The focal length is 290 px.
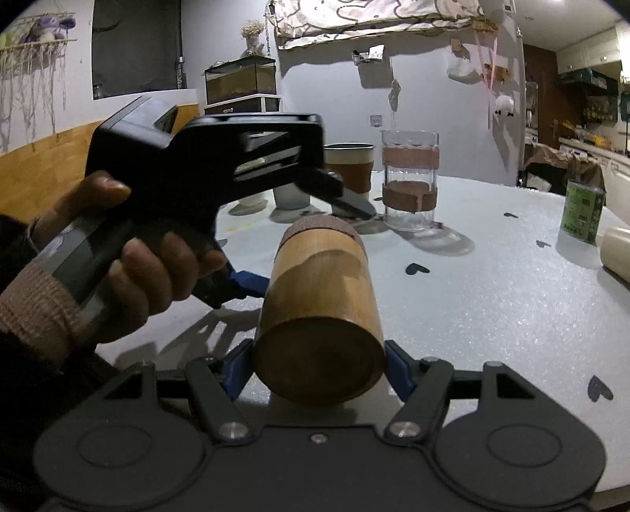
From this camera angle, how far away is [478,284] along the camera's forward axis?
244 mm

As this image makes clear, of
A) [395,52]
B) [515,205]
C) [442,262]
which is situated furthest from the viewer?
[395,52]

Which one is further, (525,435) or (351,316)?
(351,316)

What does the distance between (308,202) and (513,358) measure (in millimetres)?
387

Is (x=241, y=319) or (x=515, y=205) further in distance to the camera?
(x=515, y=205)

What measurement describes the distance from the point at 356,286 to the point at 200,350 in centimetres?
13.8

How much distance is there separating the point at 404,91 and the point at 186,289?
1.253 metres

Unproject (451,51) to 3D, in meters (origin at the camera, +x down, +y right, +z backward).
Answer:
(-0.907, 0.531, -0.850)

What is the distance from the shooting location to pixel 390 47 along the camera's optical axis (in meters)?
0.938

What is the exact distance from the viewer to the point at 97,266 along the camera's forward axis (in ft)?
0.346

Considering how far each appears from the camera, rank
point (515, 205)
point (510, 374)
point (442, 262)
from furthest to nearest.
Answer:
1. point (515, 205)
2. point (442, 262)
3. point (510, 374)

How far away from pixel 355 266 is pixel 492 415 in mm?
94

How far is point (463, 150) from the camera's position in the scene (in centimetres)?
105.8

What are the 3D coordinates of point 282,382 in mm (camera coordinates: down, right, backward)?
(46, -17, -118)

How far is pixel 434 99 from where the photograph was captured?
996 mm

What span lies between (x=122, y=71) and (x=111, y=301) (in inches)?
61.13

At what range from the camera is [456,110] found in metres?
0.984

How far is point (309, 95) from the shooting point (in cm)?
118.1

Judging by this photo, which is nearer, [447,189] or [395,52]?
[447,189]

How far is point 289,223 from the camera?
40.9 centimetres

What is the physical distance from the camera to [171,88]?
1.244 m

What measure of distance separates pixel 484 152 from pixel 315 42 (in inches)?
34.44

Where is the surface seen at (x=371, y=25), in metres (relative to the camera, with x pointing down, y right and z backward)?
(-1.037, 0.208, -0.880)
